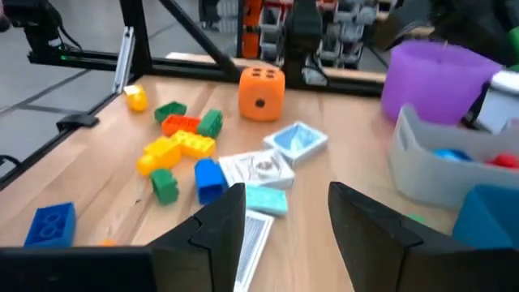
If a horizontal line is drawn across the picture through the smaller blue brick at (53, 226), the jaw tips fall above it.
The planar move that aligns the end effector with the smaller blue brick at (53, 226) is 21.9 cm to the left and 11.0 cm down.
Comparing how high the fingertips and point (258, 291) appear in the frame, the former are higher.
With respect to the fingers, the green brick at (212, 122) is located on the left.
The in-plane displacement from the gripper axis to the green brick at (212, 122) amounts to 9.0 cm to the left and 5.5 cm down.
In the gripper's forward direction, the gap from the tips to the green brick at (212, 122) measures 30.8 cm.
